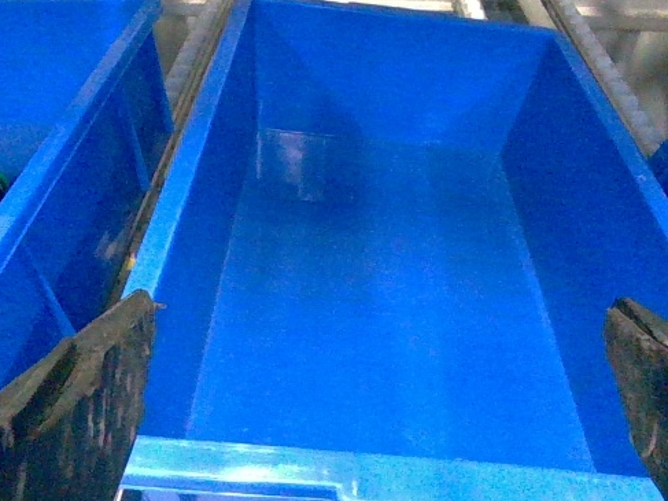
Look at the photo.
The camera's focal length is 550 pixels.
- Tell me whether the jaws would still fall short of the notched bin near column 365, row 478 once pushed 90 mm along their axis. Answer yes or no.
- No.
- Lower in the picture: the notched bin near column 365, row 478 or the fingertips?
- The notched bin near column 365, row 478.
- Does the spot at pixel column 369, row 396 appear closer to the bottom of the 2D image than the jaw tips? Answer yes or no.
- Yes.
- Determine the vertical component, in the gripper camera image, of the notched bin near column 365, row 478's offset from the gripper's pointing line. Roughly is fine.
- 138 mm down.
